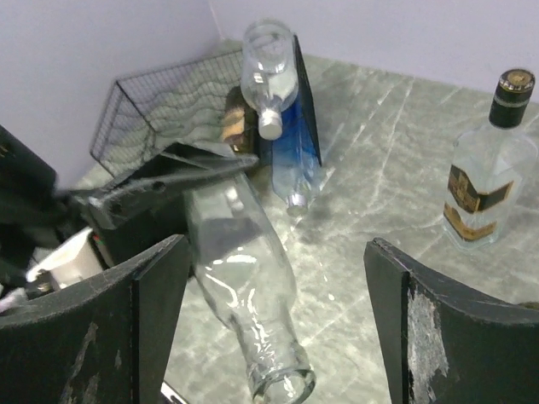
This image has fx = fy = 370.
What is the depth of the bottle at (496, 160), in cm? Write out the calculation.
True span ≈ 8.2 cm
Endpoints: (456, 140), (528, 176)
Apparent span = √((528 − 456)² + (176 − 140)²) = 80 px
Distance from the camera = focal length × true span ÷ apparent span = 370 × 8.2 ÷ 80 = 37.9 cm
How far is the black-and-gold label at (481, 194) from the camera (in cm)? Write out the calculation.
True span ≈ 6.5 cm
Endpoints: (447, 185), (503, 201)
Apparent span = √((503 − 447)² + (201 − 185)²) = 58 px
Distance from the camera = focal length × true span ÷ apparent span = 370 × 6.5 ÷ 58 = 41.5 cm
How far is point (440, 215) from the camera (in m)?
0.57
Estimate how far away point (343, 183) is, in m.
0.65
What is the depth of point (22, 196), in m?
0.27
